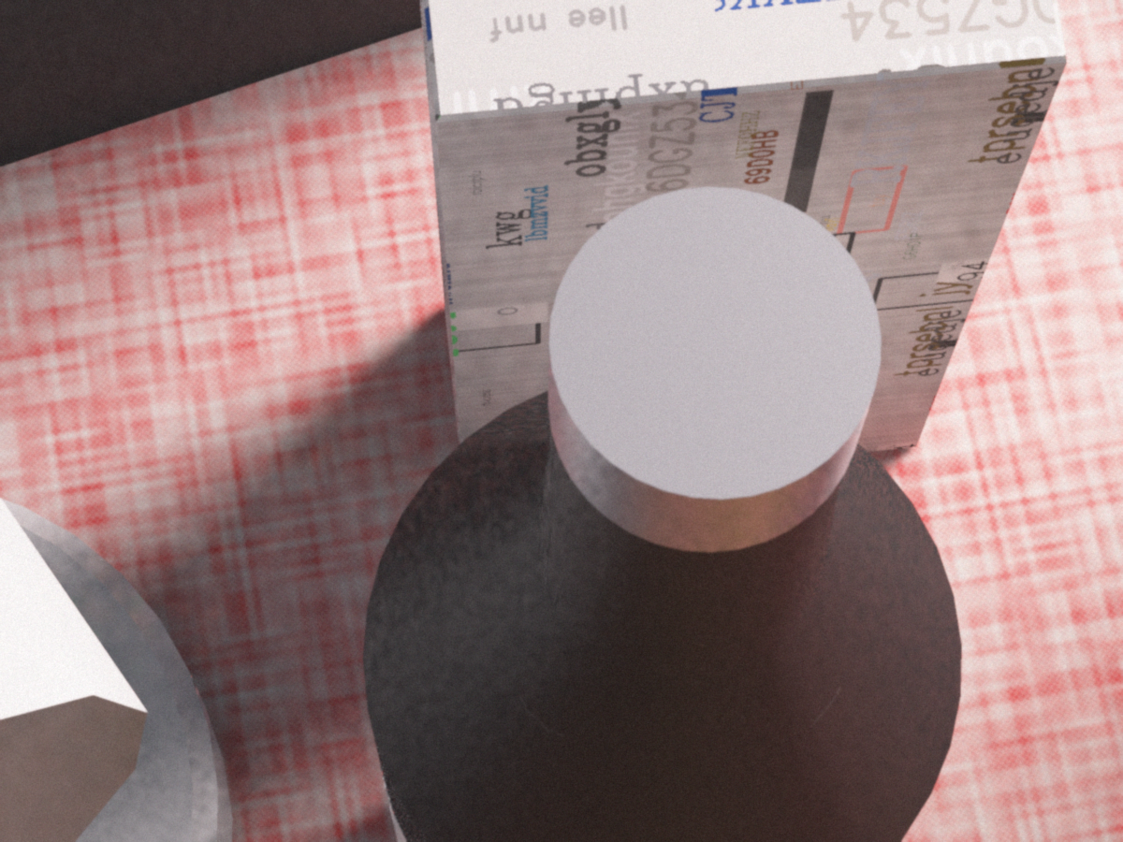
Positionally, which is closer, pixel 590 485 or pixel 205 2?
pixel 590 485

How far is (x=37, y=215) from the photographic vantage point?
23.52 inches

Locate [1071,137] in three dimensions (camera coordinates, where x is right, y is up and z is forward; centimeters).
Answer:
(10.3, 5.7, 60.5)

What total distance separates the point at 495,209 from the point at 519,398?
0.09 metres

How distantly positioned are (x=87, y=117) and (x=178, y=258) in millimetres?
33

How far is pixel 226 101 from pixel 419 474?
89mm

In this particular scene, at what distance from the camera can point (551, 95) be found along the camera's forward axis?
415 mm

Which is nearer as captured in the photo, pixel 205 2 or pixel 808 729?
pixel 808 729

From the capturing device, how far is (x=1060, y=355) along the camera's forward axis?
590mm

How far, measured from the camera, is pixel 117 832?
0.52 meters

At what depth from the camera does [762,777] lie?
342mm

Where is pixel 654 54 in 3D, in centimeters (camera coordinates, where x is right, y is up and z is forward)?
(1.3, 5.1, 41.7)

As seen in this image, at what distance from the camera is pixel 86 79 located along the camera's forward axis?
580mm

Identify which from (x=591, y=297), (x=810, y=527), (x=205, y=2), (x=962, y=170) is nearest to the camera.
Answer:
(x=591, y=297)

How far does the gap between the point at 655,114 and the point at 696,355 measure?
0.508 feet

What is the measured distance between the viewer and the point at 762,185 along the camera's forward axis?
17.66 inches

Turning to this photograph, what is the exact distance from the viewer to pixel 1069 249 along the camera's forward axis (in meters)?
0.60
